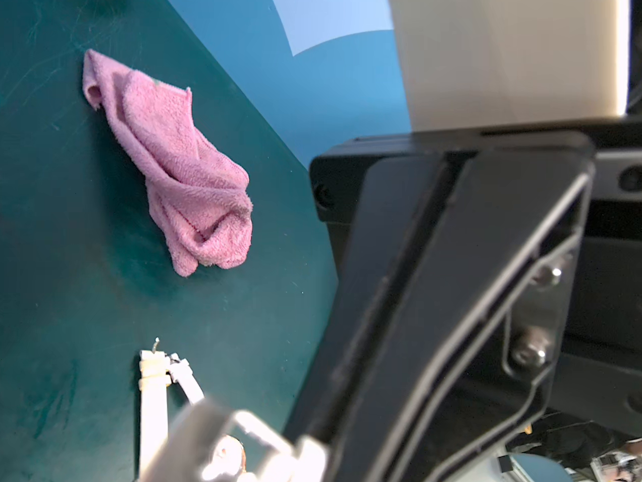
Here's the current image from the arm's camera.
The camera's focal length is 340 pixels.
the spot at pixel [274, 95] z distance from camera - 56.3 cm
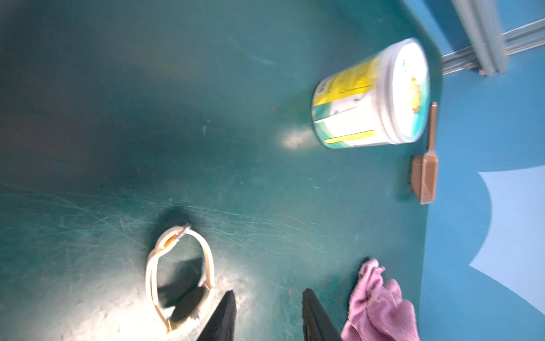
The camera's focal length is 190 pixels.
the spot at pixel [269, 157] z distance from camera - 19.7 cm
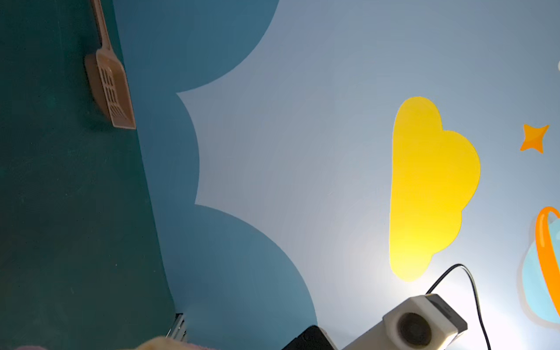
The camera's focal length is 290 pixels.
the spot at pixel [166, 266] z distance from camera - 61.6 cm
